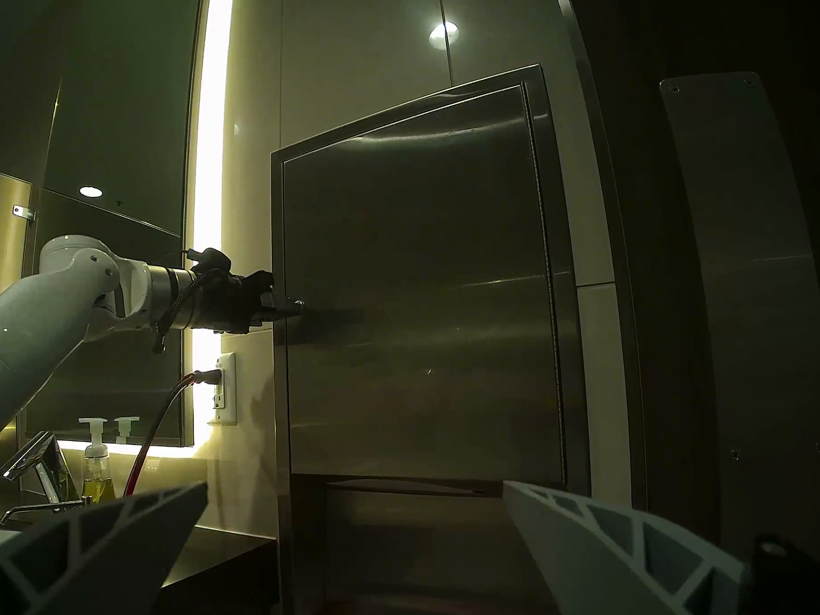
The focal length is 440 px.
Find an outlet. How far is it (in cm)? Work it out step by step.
Position in the image: (226, 390)
Edge pixels: (223, 425), (224, 353)
Apparent span = sqrt((224 - 223)^2 + (425 - 353)^2) = 72 px
Actual span: about 11.9 cm
Distance = focal length * actual span / apparent span = 440 * 11.9 / 72 = 72.7 cm
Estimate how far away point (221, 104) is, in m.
0.775
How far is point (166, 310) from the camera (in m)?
0.505
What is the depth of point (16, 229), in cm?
113.0
